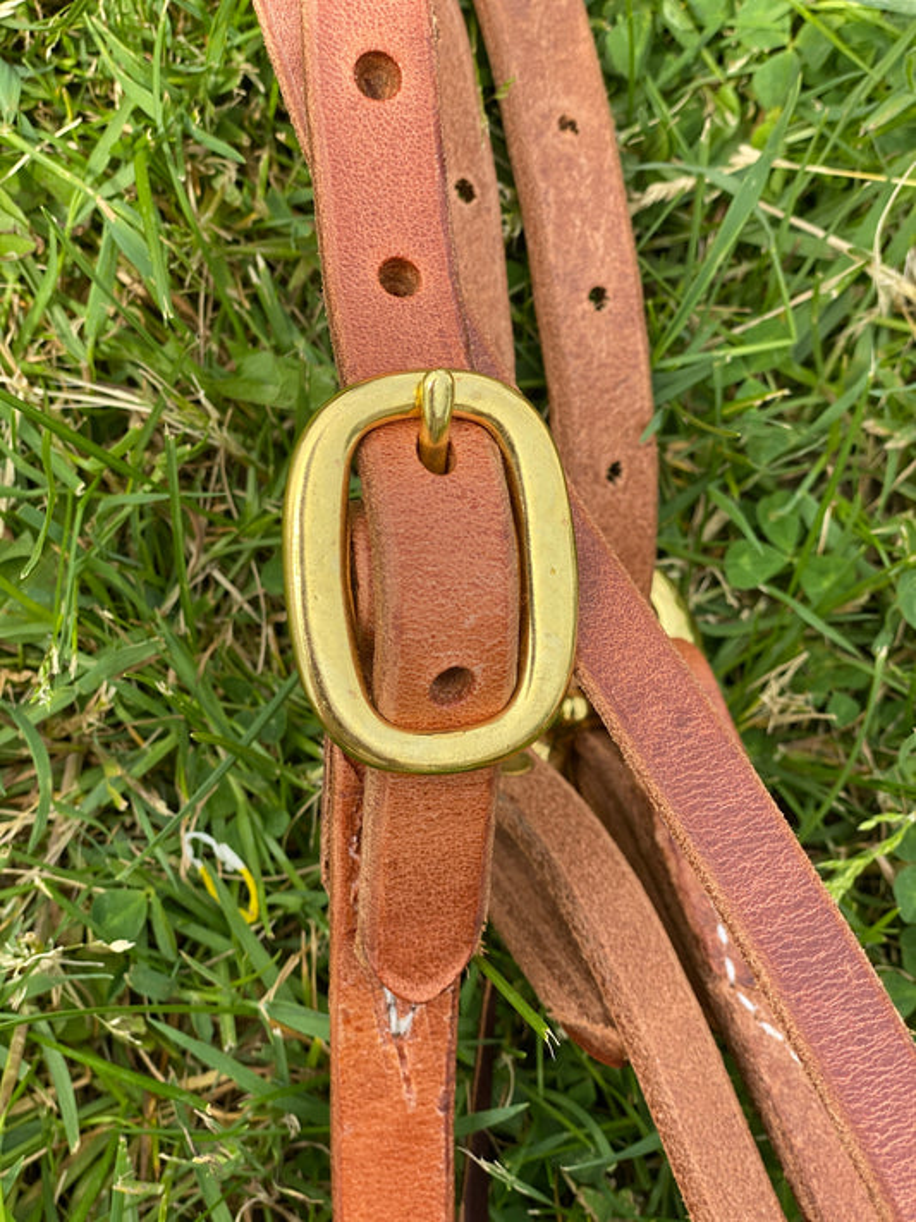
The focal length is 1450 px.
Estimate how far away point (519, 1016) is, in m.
0.226
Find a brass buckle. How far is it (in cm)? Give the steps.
Position in the image: (332, 571)
Opposite edges: (415, 375), (435, 770)
Span in the image = √((435 - 415)² + (770 - 375)²) = 396 px
True span ≈ 4.5 cm
Depth = focal length · true span / span in the image = 1450 · 4.5 / 396 = 16.5 cm
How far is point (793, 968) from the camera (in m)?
0.173
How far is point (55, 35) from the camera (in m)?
0.219
